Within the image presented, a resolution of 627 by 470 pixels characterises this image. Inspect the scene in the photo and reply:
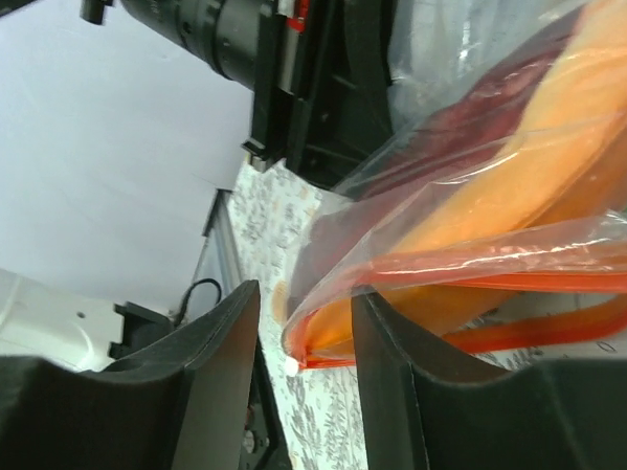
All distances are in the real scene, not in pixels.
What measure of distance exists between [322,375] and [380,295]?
195 mm

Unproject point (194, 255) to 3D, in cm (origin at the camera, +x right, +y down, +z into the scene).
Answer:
(-20.9, 3.7, 71.8)

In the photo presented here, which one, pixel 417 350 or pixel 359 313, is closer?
pixel 417 350

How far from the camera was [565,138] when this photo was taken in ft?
0.35

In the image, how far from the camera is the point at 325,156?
21.2cm

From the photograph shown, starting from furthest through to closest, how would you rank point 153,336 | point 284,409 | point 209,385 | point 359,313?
point 153,336 > point 284,409 > point 359,313 > point 209,385

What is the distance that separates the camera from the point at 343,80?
0.17 meters

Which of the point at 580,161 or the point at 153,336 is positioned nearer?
the point at 580,161

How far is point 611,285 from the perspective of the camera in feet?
0.34

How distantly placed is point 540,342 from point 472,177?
0.09 meters

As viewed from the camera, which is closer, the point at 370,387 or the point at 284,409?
the point at 370,387

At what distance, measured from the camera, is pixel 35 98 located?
0.50m

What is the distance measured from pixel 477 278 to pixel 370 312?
0.106 ft

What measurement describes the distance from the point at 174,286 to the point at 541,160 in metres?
0.72

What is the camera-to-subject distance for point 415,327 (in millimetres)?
99

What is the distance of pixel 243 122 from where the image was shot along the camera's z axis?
23.44 inches

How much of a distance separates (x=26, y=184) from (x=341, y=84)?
562 mm

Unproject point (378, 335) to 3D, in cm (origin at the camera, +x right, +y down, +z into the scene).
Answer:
(1.5, 2.3, 9.3)

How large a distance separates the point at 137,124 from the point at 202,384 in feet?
1.84

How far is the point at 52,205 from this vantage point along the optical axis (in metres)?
0.59

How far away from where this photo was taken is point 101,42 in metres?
0.48

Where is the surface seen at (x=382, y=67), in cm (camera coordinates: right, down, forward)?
(2.8, -6.8, 16.7)

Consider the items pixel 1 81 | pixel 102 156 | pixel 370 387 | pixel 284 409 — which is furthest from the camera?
pixel 102 156
